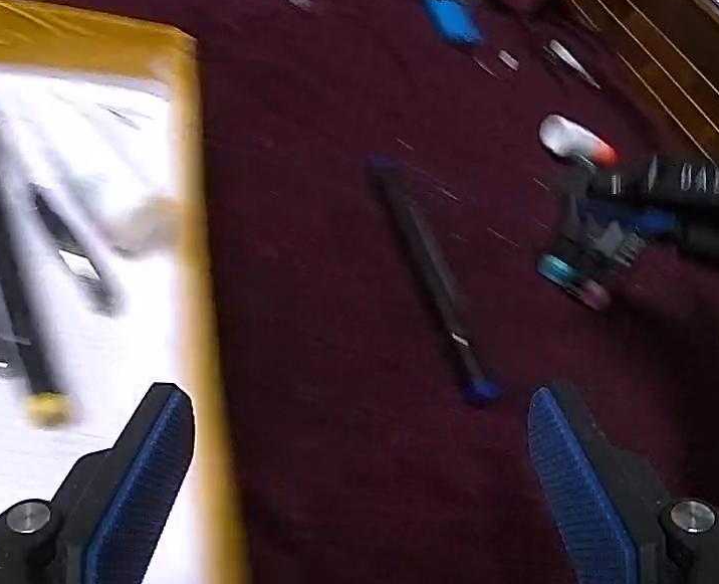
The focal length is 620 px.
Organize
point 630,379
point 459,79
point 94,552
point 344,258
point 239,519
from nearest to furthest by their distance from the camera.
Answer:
point 94,552, point 239,519, point 344,258, point 630,379, point 459,79

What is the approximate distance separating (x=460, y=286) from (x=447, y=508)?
0.12 meters

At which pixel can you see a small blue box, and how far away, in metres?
(452, 20), 0.500 metres

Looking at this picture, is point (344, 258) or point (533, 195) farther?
point (533, 195)

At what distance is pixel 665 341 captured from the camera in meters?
0.36

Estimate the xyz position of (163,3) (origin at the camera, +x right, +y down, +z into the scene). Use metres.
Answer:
(-0.133, -0.191, 0.369)

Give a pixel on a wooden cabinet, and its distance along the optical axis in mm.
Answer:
(683,55), 1030 mm

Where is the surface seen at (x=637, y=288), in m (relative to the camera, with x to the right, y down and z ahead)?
(0.185, 0.001, 0.386)

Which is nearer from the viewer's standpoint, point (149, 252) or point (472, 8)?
point (149, 252)

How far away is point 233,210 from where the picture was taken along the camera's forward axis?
11.21 inches

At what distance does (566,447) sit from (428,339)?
18.8 centimetres

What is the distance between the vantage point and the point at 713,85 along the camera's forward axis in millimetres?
980

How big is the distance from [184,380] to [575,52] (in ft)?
1.83

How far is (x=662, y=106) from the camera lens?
1087 millimetres

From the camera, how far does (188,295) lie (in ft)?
0.68

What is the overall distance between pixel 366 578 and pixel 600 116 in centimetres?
48.5

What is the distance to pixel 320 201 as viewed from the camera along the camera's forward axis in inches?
12.29

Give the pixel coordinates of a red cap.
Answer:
(604, 154)

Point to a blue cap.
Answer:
(483, 391)

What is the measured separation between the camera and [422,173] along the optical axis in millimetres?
364

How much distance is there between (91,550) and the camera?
7.1cm
